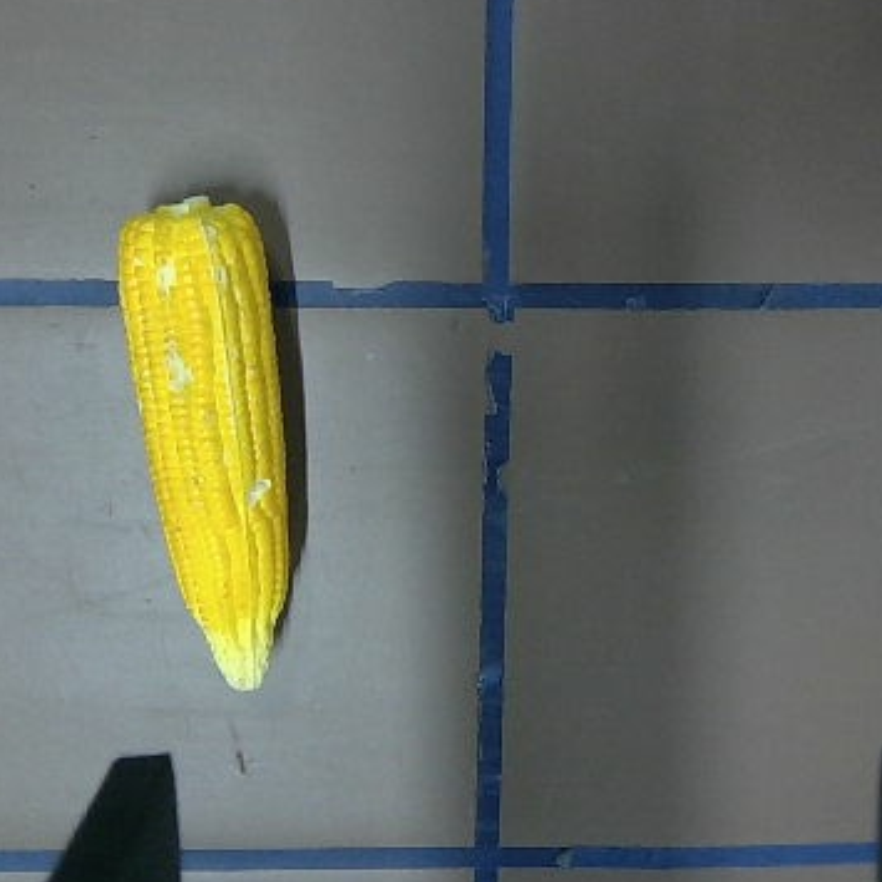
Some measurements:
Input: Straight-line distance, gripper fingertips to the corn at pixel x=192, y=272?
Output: about 10.1 inches
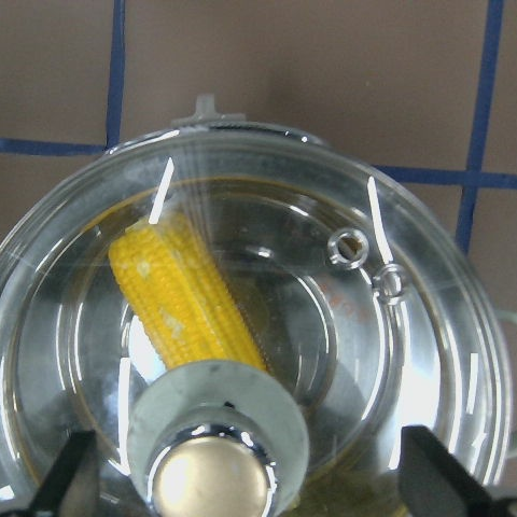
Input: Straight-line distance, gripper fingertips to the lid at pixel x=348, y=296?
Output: about 6.4 inches
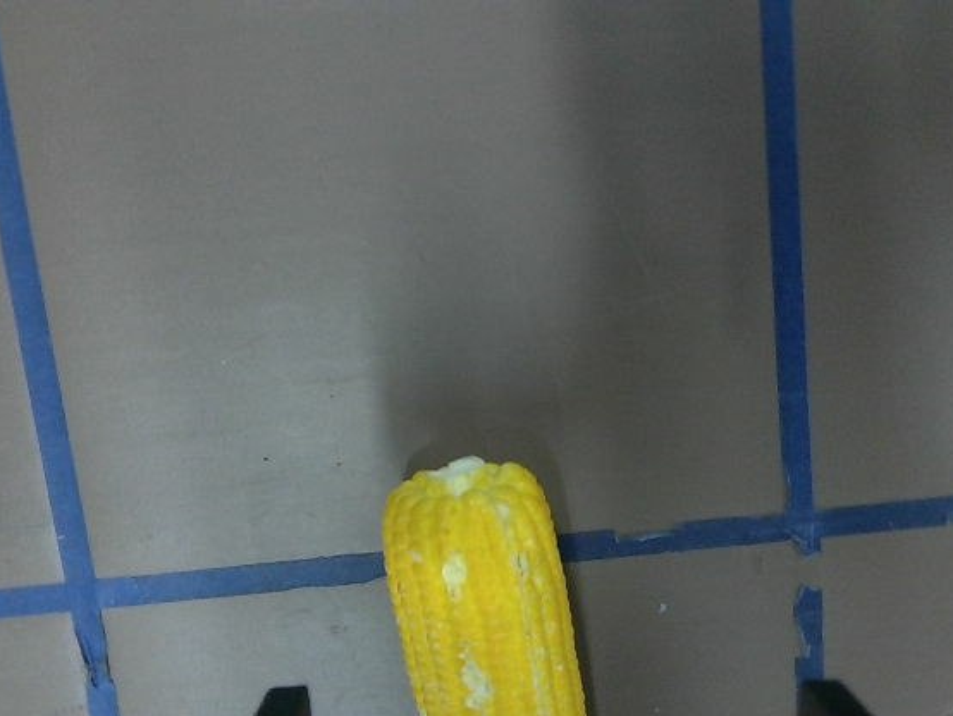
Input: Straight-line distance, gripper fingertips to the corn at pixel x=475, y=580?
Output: about 2.2 inches
